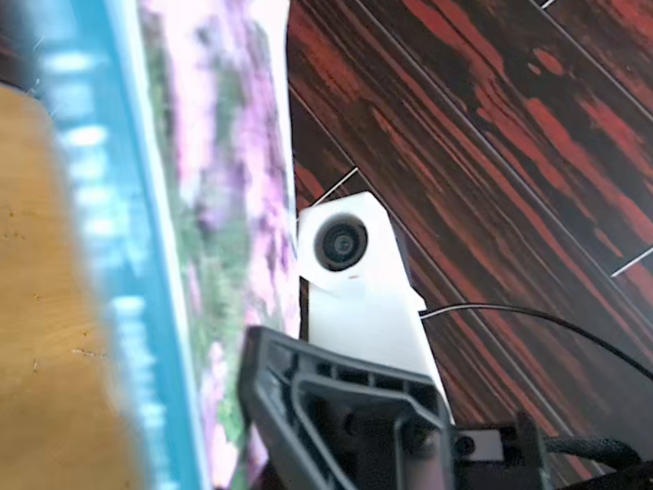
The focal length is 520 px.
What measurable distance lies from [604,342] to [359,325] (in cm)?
45.3

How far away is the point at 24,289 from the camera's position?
38.4cm

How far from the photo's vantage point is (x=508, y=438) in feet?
0.558

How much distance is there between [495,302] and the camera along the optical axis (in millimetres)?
593

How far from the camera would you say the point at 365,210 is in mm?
209

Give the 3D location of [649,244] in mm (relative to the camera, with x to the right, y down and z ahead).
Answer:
(282, -3, 573)

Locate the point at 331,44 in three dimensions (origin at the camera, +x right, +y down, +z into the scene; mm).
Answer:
(1, -216, 608)

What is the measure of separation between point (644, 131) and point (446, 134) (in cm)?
16.4

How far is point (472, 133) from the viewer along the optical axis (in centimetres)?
59.1

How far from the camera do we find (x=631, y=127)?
571 millimetres

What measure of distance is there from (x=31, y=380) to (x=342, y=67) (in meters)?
0.451

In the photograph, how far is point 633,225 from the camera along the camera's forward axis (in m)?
0.574

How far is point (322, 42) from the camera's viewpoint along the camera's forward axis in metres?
0.609

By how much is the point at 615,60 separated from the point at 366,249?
0.472 metres

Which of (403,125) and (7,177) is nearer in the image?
(7,177)

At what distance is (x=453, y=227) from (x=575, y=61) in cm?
18.4

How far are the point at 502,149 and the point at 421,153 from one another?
0.243ft

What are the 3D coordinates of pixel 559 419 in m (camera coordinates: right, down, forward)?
(0.212, 0.157, 0.589)

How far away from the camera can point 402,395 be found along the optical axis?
157 mm
